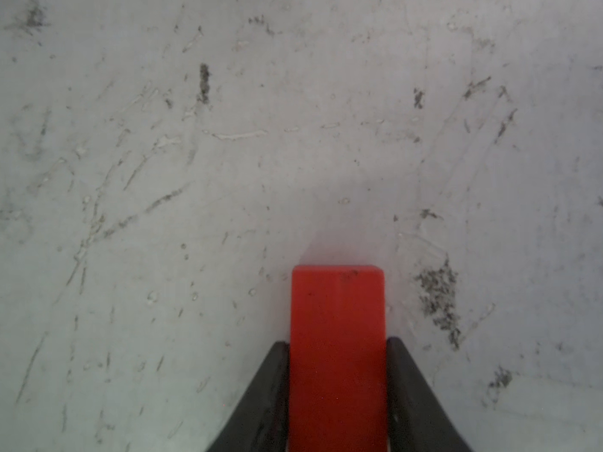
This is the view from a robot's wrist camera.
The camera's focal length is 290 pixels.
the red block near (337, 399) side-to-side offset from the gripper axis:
right by 0.2 centimetres
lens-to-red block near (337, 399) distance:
8.5 centimetres
